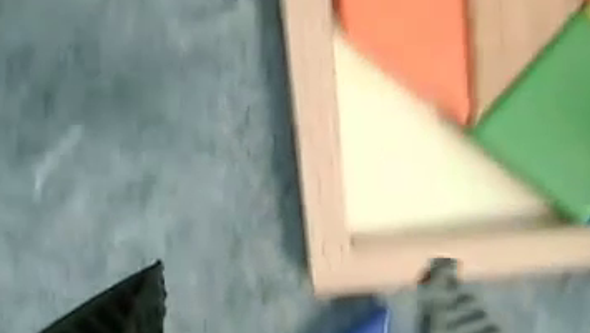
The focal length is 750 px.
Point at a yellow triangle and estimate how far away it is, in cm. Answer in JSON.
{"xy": [414, 173], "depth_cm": 17.9}
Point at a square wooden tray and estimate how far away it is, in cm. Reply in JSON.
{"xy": [348, 262], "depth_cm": 18.1}
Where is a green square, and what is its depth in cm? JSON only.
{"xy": [587, 112], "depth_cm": 16.7}
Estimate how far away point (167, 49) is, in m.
0.175
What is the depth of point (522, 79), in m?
0.166
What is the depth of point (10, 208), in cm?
18.6
